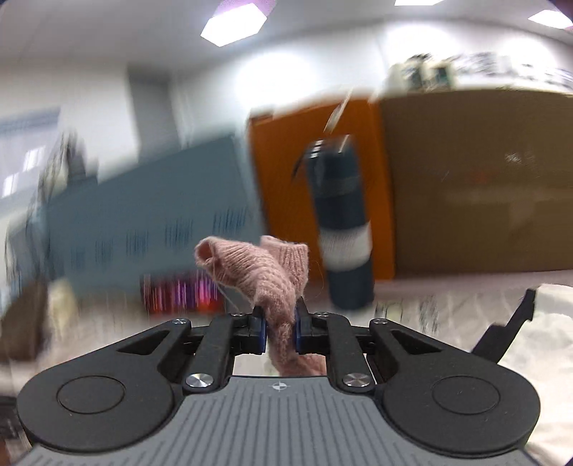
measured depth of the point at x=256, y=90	12 feet
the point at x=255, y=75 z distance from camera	11 feet
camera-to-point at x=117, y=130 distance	9 feet
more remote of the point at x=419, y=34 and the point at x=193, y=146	the point at x=419, y=34
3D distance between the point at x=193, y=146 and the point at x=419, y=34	13 feet
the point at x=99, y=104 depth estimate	8 feet
